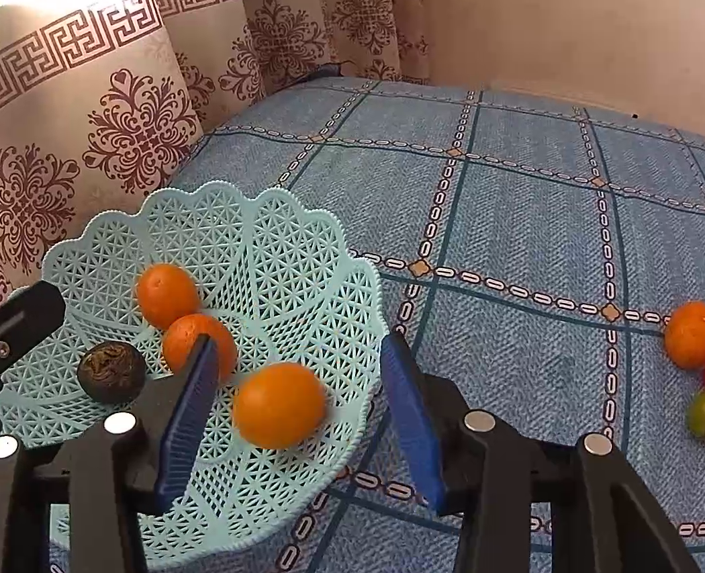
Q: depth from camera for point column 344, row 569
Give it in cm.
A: approx. 14.7 centimetres
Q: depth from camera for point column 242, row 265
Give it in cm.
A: approx. 24.7 centimetres
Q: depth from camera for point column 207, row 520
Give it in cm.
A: approx. 14.2 centimetres
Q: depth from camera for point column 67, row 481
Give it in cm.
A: approx. 6.0 centimetres
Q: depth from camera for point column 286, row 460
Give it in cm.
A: approx. 16.5 centimetres
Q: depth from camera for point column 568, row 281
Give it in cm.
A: approx. 23.6 centimetres
